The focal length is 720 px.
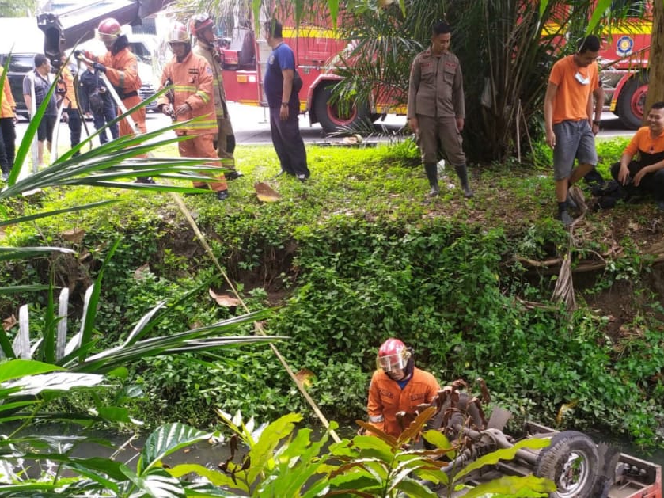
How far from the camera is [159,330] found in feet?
19.8

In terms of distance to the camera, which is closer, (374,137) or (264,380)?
(264,380)

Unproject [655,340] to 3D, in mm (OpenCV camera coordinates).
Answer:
(2516, 714, 5463)

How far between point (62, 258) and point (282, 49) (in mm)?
2814

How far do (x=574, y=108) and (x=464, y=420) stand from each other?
10.4ft

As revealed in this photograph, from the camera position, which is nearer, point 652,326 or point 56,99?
point 652,326

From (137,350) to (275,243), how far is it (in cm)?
511

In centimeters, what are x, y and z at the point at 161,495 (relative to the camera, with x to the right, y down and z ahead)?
(-26, 38, 113)

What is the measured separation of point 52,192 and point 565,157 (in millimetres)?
4973

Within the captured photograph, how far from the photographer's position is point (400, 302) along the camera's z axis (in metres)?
5.81

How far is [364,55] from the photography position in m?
7.23

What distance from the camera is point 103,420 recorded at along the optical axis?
1295 millimetres

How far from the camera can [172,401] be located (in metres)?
5.71

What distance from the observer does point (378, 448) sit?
1.36 meters

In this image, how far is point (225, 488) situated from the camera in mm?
1471

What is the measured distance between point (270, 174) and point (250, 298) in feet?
6.47

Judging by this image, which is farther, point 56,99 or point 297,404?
point 56,99

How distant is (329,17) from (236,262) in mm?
2746

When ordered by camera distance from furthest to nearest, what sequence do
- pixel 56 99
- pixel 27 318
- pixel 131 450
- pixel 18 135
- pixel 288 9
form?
pixel 18 135 > pixel 56 99 > pixel 288 9 > pixel 131 450 > pixel 27 318

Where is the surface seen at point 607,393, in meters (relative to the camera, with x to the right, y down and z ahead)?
(2.02, 1.06, 5.17)

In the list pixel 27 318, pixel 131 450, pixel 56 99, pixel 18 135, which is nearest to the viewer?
pixel 27 318

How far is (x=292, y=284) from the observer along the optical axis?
6338 millimetres

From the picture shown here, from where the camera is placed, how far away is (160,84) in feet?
25.9
